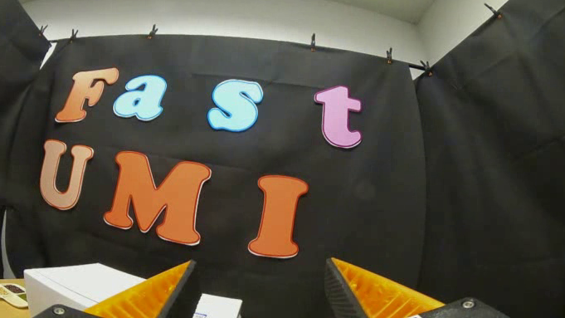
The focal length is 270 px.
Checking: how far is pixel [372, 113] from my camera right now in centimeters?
99.1
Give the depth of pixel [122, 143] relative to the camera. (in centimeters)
82.7
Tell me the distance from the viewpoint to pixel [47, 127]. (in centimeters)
78.8
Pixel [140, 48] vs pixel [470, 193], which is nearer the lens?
pixel [470, 193]
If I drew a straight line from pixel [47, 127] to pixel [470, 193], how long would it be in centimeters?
167.9
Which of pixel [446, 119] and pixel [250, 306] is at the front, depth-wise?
pixel [250, 306]
